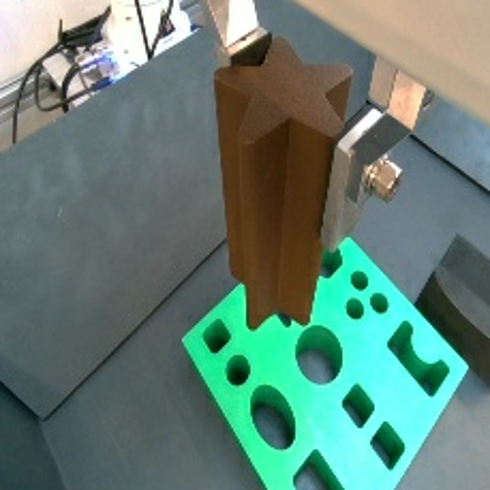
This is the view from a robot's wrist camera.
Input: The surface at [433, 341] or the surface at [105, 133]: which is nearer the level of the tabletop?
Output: the surface at [433, 341]
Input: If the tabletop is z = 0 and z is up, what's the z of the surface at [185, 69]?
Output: 5.6 inches
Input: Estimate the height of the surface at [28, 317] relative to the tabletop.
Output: 3.0 inches
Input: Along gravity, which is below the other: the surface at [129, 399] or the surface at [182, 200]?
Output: the surface at [129, 399]
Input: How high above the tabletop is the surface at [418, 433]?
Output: 2.0 inches
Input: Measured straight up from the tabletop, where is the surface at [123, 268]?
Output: 2.0 inches
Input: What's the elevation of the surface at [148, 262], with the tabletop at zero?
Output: 1.5 inches
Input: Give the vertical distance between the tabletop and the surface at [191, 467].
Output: 0.0 inches
